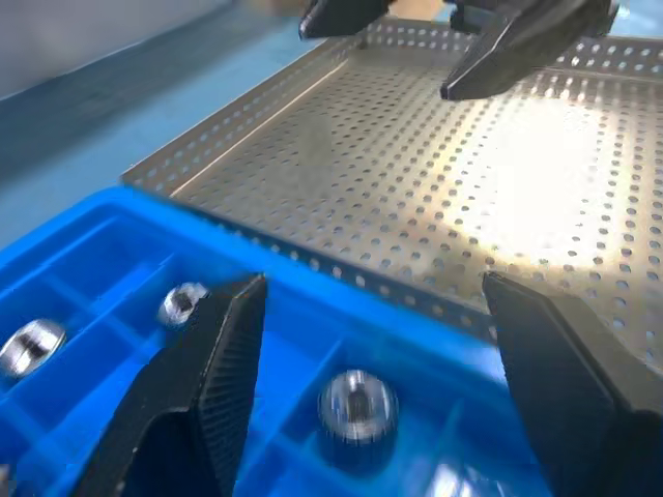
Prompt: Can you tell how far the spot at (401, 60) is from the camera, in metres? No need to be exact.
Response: 0.49m, roughly.

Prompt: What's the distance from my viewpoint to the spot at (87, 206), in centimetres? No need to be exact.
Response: It's roughly 25cm from the lens.

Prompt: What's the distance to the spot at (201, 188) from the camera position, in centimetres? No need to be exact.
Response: Roughly 35cm.

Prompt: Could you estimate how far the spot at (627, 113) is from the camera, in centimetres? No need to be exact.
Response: About 36cm.

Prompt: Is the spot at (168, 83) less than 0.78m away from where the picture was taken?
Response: Yep.

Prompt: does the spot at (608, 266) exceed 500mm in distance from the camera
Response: Nope.

